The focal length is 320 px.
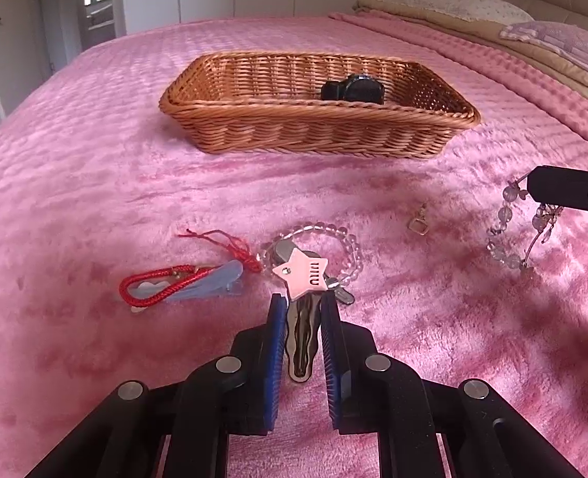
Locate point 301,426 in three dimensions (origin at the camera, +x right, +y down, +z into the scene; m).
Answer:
(0.003, 0.082, 0.122)

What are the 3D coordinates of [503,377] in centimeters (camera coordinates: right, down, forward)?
(10.9, 7.5, 13.1)

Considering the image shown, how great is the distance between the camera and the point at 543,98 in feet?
1.647

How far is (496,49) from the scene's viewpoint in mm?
710

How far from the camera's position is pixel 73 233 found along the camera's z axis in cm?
19.9

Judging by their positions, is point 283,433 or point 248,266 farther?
point 248,266

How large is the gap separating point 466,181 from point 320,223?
0.511ft

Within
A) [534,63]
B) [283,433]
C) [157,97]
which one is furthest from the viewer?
[534,63]

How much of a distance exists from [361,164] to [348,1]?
87.50 inches

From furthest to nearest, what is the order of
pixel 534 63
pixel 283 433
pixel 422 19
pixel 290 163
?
pixel 422 19 > pixel 534 63 > pixel 290 163 > pixel 283 433

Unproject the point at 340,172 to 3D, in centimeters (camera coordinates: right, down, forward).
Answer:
(3.9, -5.5, 25.9)

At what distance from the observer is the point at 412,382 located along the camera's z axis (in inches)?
2.75

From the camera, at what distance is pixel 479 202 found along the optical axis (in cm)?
23.9

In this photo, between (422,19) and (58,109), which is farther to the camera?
(422,19)

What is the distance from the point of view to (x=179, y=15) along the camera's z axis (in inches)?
60.82

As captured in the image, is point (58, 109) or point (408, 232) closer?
point (408, 232)

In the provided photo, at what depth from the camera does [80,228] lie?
204 millimetres

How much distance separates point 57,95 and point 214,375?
68.5 cm

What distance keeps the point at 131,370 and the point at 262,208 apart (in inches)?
5.45

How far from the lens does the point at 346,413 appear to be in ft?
0.224

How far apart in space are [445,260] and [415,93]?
0.247m

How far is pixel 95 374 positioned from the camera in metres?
0.130
